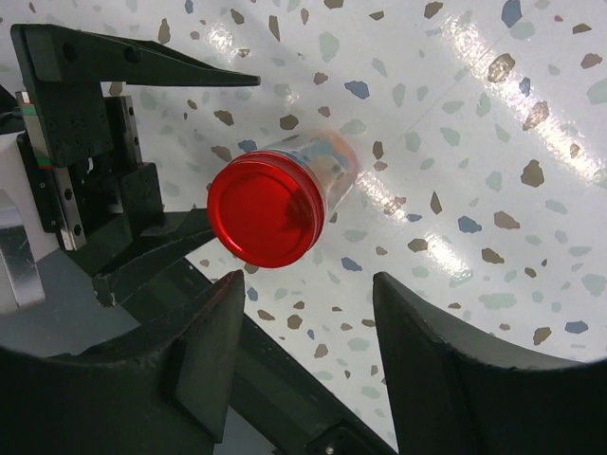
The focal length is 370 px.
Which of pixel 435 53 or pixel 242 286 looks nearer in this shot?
pixel 242 286

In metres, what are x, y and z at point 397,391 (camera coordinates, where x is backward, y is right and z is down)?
(-0.107, 0.025, 0.046)

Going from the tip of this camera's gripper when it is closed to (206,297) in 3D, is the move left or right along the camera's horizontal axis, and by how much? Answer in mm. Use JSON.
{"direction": "left", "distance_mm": 30}

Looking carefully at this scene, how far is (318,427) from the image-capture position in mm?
408

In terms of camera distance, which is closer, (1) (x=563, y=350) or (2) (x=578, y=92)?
(2) (x=578, y=92)

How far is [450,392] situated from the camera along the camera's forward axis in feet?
0.22

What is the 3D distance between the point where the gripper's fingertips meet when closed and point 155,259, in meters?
0.12

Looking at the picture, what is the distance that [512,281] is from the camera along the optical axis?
0.30 meters

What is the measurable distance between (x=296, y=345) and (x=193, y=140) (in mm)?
222

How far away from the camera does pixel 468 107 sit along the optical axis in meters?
0.26

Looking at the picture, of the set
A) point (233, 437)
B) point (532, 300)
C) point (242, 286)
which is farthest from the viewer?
point (233, 437)

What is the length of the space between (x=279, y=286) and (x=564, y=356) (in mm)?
253

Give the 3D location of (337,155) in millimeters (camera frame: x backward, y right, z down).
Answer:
(-257, 18, -53)

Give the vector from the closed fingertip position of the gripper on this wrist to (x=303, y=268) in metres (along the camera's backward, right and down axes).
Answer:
(-0.197, -0.006, 0.015)

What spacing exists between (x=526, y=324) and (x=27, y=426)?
13.52 inches

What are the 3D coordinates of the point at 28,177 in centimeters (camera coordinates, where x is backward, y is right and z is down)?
(-17.4, -13.3, -2.6)

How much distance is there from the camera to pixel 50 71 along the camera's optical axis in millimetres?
158

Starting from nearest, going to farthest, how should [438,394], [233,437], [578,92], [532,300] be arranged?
[438,394] → [578,92] → [532,300] → [233,437]

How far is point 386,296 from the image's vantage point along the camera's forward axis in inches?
4.83

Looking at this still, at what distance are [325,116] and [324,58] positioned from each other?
41mm

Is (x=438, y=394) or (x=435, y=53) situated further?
(x=435, y=53)

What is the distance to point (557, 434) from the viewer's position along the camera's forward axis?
0.143 ft

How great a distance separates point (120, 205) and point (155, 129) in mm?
131

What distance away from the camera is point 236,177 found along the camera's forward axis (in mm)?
190

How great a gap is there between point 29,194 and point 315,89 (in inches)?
7.81

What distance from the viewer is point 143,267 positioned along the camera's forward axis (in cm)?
22.1

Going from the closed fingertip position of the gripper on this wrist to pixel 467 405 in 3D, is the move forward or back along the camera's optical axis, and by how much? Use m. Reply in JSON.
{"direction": "back", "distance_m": 0.089}
